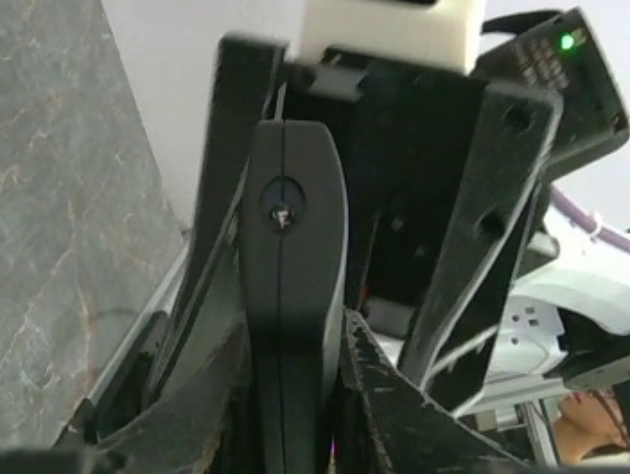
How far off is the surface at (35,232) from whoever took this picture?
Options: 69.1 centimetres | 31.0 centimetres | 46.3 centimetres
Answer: 46.3 centimetres
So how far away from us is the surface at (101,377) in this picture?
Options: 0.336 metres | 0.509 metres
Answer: 0.509 metres
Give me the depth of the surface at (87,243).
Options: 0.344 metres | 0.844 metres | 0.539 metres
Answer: 0.539 metres
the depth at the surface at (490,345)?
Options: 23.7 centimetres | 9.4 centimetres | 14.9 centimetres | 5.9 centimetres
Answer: 23.7 centimetres
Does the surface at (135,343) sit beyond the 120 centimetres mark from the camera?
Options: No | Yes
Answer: No
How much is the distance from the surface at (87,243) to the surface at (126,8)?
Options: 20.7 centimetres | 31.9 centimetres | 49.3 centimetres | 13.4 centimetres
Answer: 31.9 centimetres
